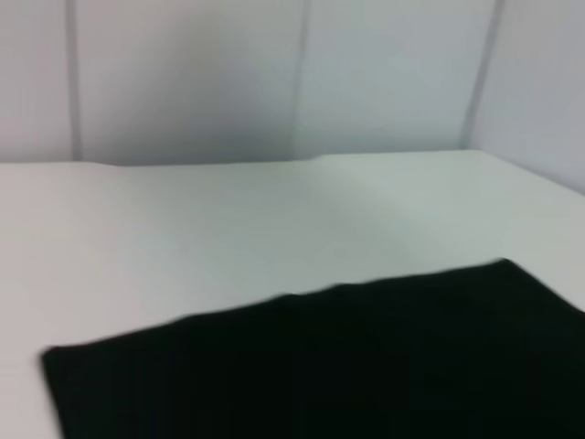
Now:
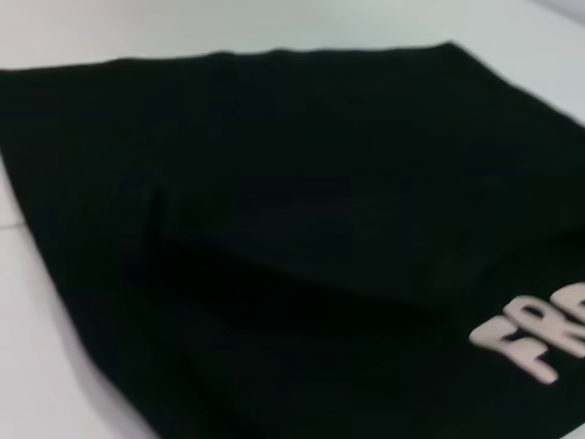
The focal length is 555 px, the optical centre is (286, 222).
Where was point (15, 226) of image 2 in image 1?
out of view
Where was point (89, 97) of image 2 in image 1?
[157, 374]
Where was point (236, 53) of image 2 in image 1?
[297, 294]
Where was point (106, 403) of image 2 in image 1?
out of view
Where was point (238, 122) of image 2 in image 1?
[308, 391]
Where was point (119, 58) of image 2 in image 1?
[184, 315]
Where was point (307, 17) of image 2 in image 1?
[359, 237]
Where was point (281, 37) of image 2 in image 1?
[337, 267]
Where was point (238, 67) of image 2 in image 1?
[300, 313]
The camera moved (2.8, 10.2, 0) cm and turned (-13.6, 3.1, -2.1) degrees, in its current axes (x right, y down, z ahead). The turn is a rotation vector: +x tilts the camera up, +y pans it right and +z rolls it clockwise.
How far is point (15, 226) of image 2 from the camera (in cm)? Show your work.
Same point in image 1: out of view, so can't triangulate
Depth by eye ~ 30.6 cm
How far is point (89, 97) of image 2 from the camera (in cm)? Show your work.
Same point in image 1: (157, 374)
Lens distortion: small
Corrected for the turn = (157, 374) rotated by (13.6, -3.1, 2.1) degrees = (127, 235)
Disparity in y = 235 - 97 = 138 px
Pixels from centre = 235 - 222 = 13 px
Depth = (focal length * move down - pixels from centre * move ahead) / disparity = (555 * 10.2 - 13 * 0) / 138 = (5661 - 0) / 138 = 5661 / 138 = 41.0 cm
